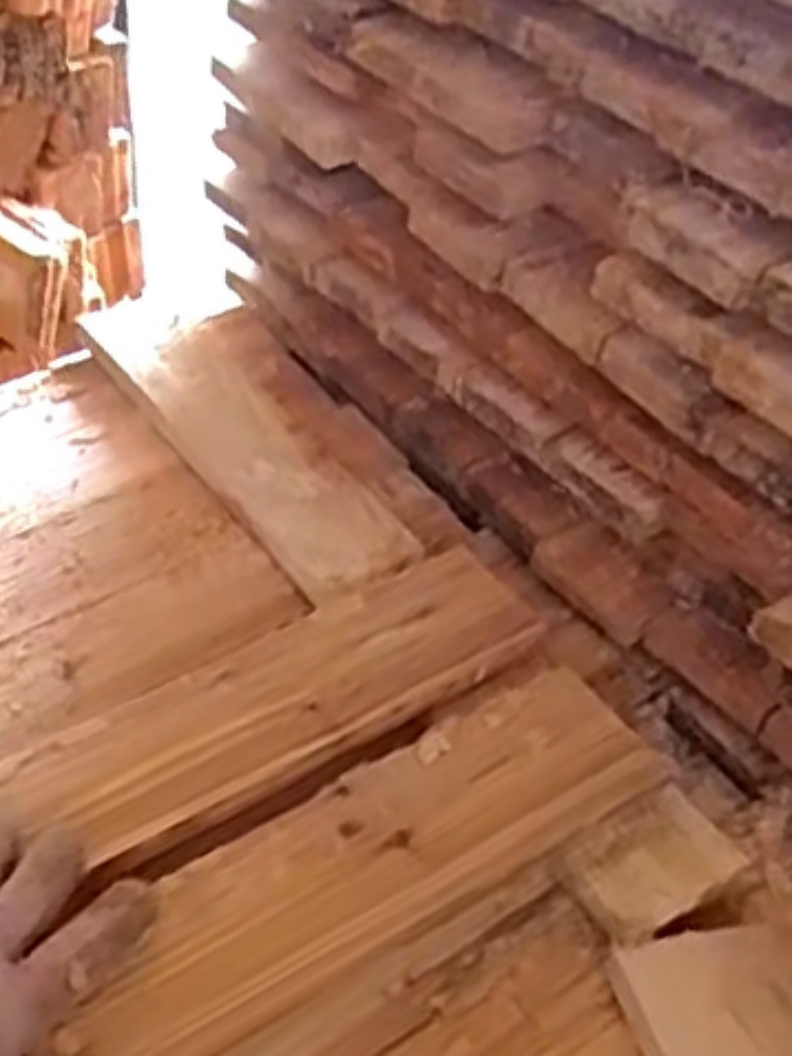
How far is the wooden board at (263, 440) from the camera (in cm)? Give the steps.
Opposite edges: (139, 299), (372, 579)
Real size ≈ 23.1 cm
Size in pixels = √((372 − 139)² + (579 − 299)²) = 364 px
Focal length ≈ 1240 px
Distance = focal length × real size ÷ size in pixels = 1240 × 23.1 ÷ 364 = 78.7 cm
